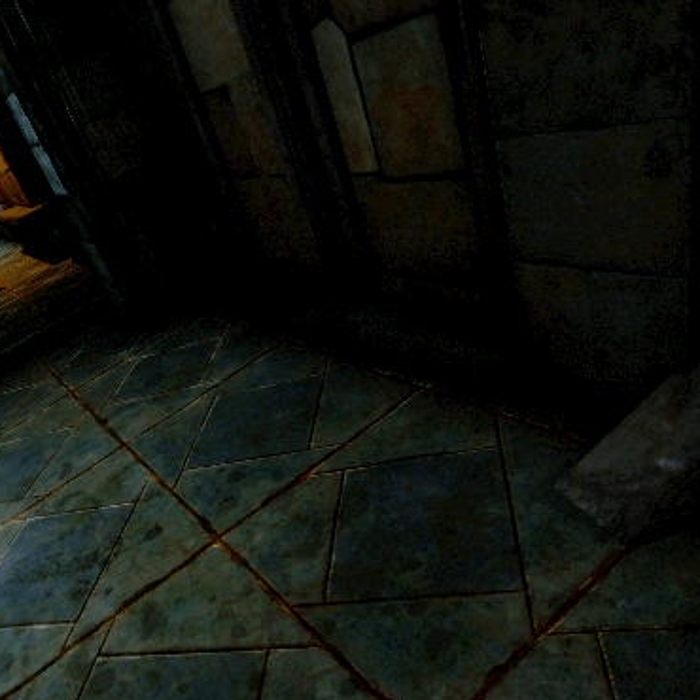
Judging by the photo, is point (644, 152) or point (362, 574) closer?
point (644, 152)

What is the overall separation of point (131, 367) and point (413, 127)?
80.3 inches

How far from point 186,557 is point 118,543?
1.08 feet

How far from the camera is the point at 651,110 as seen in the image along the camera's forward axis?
140 cm

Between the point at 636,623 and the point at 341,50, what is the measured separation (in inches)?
76.6

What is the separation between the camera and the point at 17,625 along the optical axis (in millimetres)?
1761

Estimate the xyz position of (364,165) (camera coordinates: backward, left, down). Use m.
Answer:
(-2.44, -0.03, -0.68)

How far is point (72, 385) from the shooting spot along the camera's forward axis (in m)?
3.39

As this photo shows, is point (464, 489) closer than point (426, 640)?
No

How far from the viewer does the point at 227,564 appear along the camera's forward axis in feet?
5.80

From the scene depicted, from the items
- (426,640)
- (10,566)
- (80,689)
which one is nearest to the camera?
(426,640)

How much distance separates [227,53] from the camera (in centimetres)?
272

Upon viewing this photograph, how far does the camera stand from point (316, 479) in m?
2.02

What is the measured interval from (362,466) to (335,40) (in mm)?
1453

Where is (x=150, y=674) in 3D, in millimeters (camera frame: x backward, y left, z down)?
(-1477, 537, 878)

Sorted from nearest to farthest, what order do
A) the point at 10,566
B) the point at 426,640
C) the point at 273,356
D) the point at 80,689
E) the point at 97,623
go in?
the point at 426,640 < the point at 80,689 < the point at 97,623 < the point at 10,566 < the point at 273,356

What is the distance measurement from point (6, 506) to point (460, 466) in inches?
76.7

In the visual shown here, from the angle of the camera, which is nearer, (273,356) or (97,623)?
(97,623)

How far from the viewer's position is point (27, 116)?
3.16 meters

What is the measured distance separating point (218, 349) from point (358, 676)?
2.13 m

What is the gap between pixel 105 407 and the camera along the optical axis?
2.99 metres

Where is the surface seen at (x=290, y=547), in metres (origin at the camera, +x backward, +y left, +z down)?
(-1.77, 0.18, 0.61)

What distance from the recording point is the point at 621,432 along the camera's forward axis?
167cm
